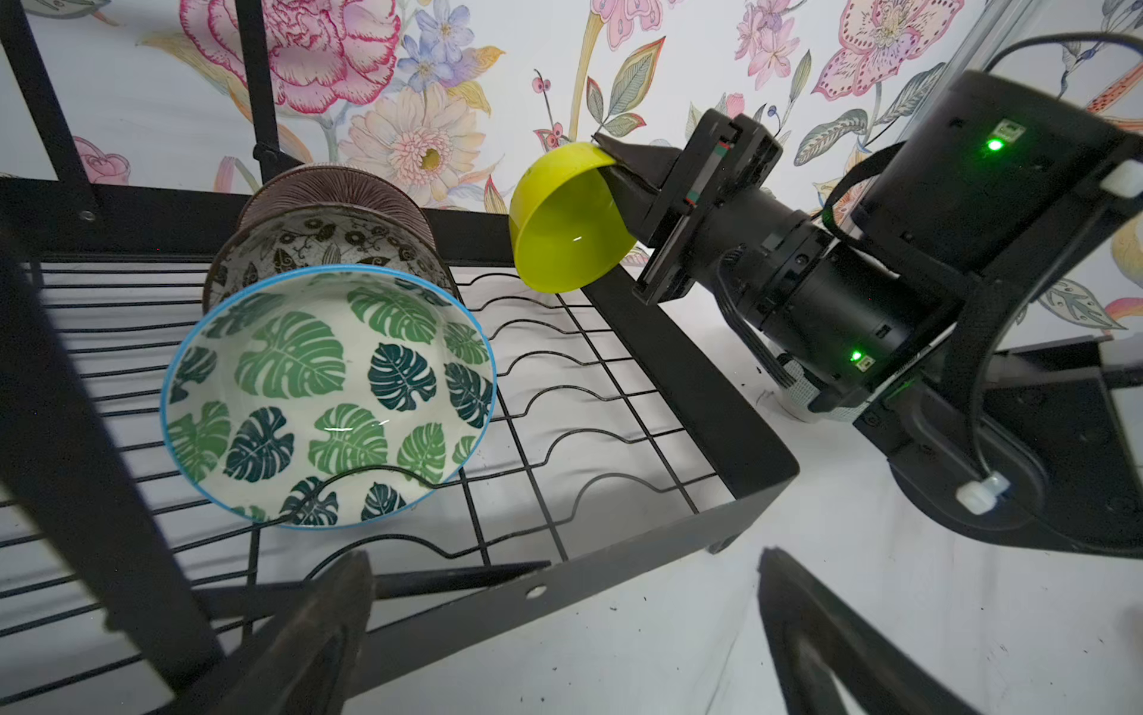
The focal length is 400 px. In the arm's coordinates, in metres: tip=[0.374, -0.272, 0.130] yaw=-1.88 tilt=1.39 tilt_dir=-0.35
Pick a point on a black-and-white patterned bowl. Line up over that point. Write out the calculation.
Black-and-white patterned bowl: at (322, 238)
Going straight down, the gripper lands: below the image
Gap right in the image ≈ -0.133 m
Gap up in the image ≈ 0.174 m
Image right, in the arm's axes = (cos(yaw), sin(yaw)) = (cos(-1.88), sin(-1.88)) = (-0.304, -0.953)
Image up, in the arm's axes = (-sin(yaw), cos(yaw)) = (0.953, -0.304)
Move = gap right * image right + gap up * image up = -0.133 * (-0.304, -0.953) + 0.174 * (0.953, -0.304) = (0.206, 0.074) m
Target = tip + move = (0.374, -0.272) + (0.206, 0.074) = (0.580, -0.198) m
Length of the move = sqrt(0.206^2 + 0.074^2) = 0.219 m
Already lined up (within 0.02 m)? 0.219 >= 0.02, so no
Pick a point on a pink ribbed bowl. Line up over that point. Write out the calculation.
Pink ribbed bowl: at (328, 186)
Going straight down, the gripper lands: below the image
Gap right in the image ≈ -0.131 m
Gap up in the image ≈ 0.181 m
Image right, in the arm's axes = (cos(yaw), sin(yaw)) = (cos(-1.88), sin(-1.88)) = (-0.304, -0.953)
Image up, in the arm's axes = (-sin(yaw), cos(yaw)) = (0.953, -0.304)
Move = gap right * image right + gap up * image up = -0.131 * (-0.304, -0.953) + 0.181 * (0.953, -0.304) = (0.212, 0.070) m
Target = tip + move = (0.374, -0.272) + (0.212, 0.070) = (0.586, -0.202) m
Length of the move = sqrt(0.212^2 + 0.070^2) = 0.223 m
Already lined up (within 0.02 m)? 0.223 >= 0.02, so no
